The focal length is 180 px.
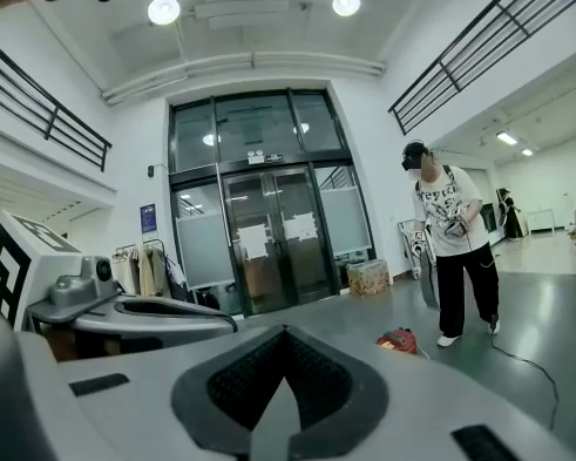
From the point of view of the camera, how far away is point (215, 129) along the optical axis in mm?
3213

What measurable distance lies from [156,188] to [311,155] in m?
2.849

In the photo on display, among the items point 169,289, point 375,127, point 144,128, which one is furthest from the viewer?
point 375,127

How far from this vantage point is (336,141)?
363.0cm

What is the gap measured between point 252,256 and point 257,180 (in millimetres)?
1374

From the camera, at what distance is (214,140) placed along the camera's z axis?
3181 mm

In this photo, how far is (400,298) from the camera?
2281mm

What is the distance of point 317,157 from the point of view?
331.2cm

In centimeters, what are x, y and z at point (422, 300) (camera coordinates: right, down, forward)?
(183.9, 93.7, 197.2)

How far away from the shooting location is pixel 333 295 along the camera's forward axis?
3.131 m

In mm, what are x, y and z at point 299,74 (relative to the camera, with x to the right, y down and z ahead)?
(266, -3485, 3264)

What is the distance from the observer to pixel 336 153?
11.167ft

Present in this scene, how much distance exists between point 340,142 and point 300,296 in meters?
3.284

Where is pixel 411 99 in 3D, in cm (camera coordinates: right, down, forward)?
(257.6, -279.4, 283.4)

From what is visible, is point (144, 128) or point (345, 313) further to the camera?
point (144, 128)

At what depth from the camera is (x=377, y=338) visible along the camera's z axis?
1.495 meters

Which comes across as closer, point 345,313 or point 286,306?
point 345,313

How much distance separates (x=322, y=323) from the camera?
7.066 ft

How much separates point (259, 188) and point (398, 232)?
9.090ft

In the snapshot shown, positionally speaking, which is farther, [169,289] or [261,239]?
[261,239]

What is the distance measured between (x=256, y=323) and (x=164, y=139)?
369.1 cm

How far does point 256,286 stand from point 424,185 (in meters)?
2.749

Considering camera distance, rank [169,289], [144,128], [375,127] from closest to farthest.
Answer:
1. [169,289]
2. [144,128]
3. [375,127]
